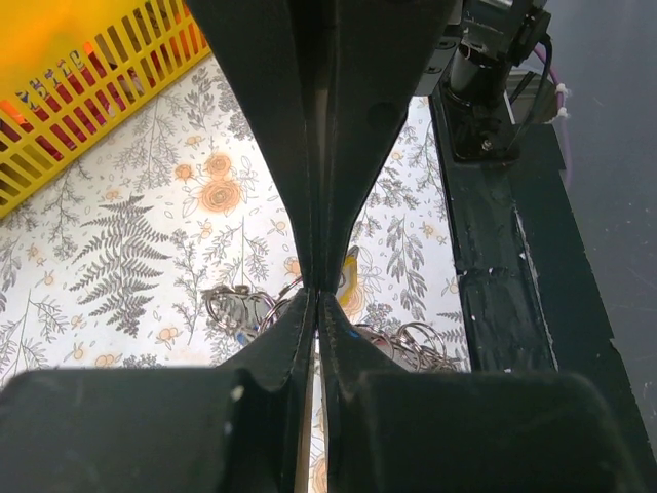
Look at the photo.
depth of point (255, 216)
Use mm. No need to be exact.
Approximately 416 millimeters.

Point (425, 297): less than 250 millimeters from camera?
no

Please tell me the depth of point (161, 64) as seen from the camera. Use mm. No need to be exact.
About 466 millimeters.

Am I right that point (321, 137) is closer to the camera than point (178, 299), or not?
yes

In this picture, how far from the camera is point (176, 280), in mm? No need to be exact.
I'd estimate 388 millimeters.

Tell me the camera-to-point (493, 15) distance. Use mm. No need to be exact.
Maybe 351 millimeters.

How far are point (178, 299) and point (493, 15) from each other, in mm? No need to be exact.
Estimated: 383 millimeters.

